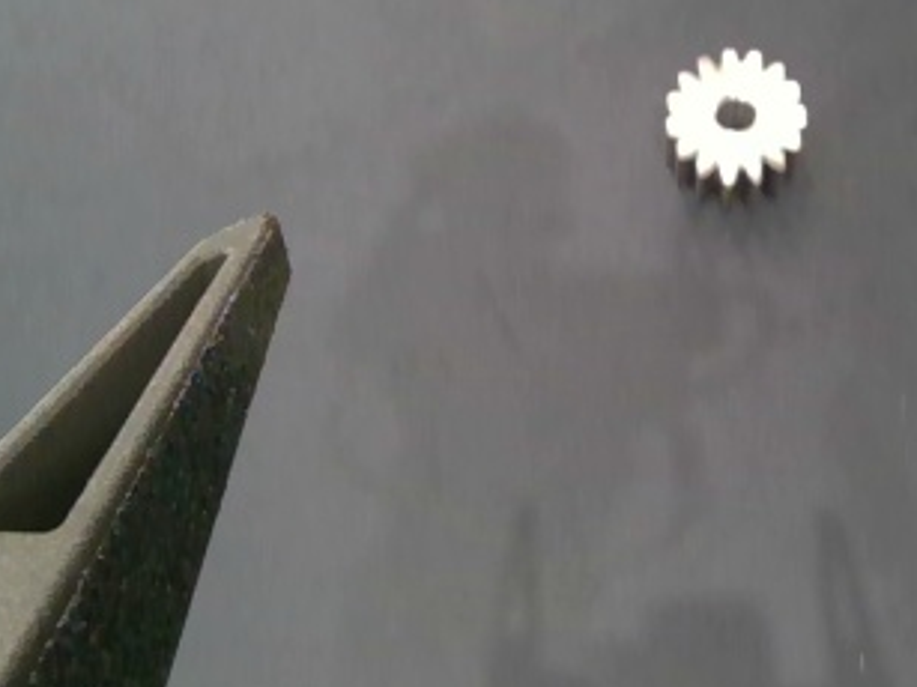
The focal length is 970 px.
Estimate the small gear near column 739, row 117's real width, not how big it looks in the image. (Unit: inches) 1.9 inches.
Depth to the small gear near column 739, row 117, please. (Unit: inches) 14.4 inches.
